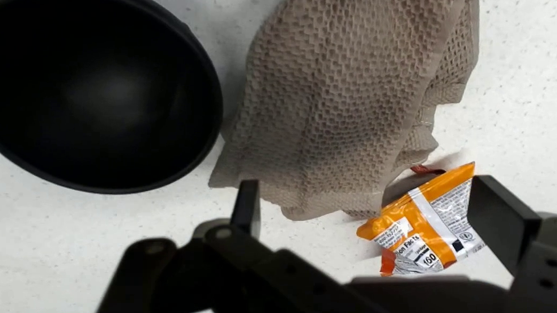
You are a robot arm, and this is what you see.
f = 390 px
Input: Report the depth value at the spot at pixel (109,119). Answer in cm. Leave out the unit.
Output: 25.2
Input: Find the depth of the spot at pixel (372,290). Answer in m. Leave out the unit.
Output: 0.094
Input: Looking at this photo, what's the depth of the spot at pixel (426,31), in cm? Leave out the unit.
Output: 21.9
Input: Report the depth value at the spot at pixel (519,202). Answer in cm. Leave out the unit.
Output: 13.1
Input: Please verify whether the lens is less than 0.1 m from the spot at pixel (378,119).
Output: No.
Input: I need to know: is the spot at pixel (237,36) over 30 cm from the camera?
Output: No.
